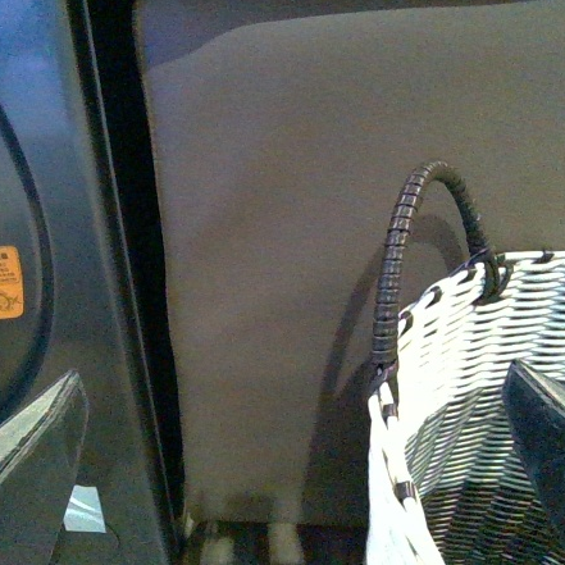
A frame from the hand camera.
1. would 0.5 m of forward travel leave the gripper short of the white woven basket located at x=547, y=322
No
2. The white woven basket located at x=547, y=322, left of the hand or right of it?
right
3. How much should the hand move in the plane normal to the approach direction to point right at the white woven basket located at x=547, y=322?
Right: 0.208 m, down: 0.145 m
